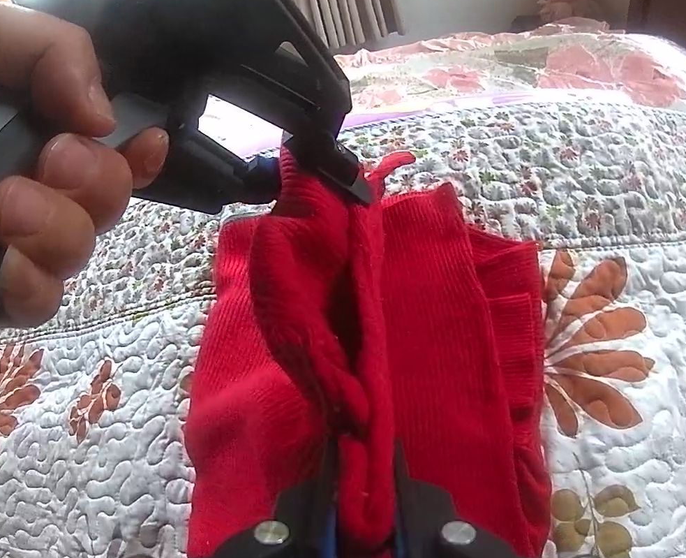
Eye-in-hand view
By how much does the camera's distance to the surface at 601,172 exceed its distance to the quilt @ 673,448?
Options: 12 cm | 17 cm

12 cm

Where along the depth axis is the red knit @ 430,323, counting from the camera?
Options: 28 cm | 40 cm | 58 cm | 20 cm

28 cm

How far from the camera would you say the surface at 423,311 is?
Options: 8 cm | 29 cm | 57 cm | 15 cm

29 cm

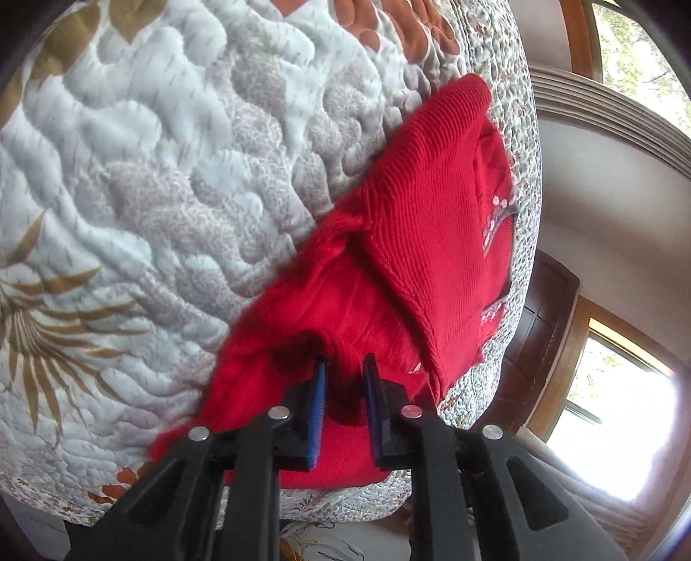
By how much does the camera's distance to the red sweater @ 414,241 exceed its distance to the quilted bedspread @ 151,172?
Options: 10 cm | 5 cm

10 cm

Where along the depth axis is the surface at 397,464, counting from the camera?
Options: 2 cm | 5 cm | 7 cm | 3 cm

7 cm

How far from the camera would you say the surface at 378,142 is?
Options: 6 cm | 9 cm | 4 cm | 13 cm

13 cm

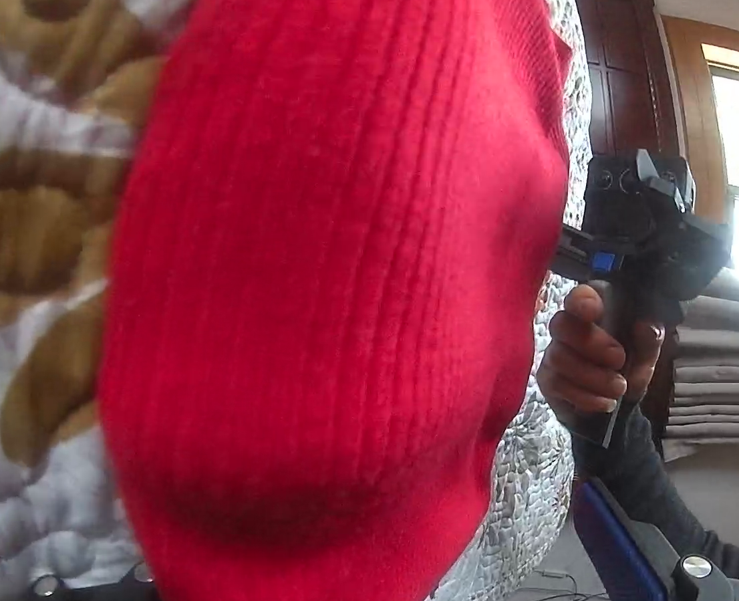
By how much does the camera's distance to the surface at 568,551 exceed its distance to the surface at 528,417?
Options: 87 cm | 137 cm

87 cm

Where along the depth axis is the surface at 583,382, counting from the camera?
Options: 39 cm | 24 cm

24 cm

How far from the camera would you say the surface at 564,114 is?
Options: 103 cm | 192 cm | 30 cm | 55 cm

30 cm

